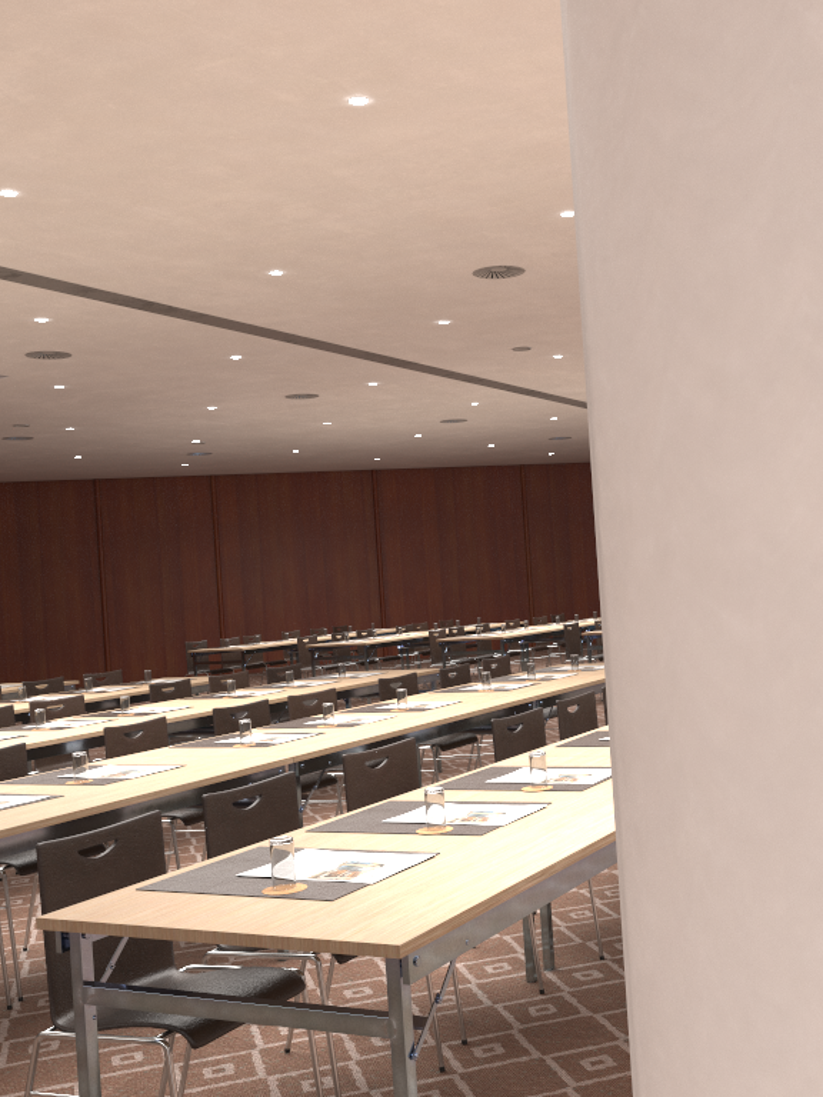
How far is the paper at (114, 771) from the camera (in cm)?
515.2
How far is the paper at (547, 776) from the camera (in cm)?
429.9
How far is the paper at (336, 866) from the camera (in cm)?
311.7
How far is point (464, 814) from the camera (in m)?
3.697
